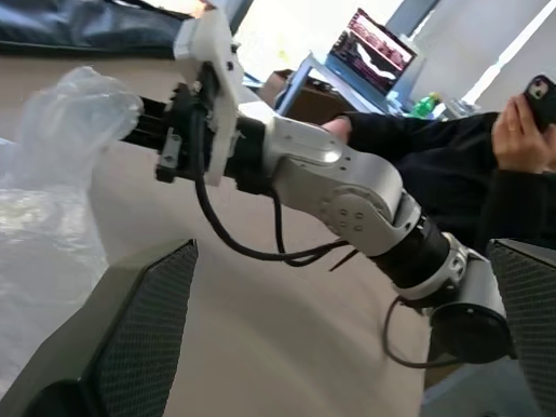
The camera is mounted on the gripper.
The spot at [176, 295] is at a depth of 3.5 in.
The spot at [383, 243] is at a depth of 12.6 in.
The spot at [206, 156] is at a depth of 11.4 in.
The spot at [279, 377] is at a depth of 12.6 in.
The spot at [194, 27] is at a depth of 10.1 in.
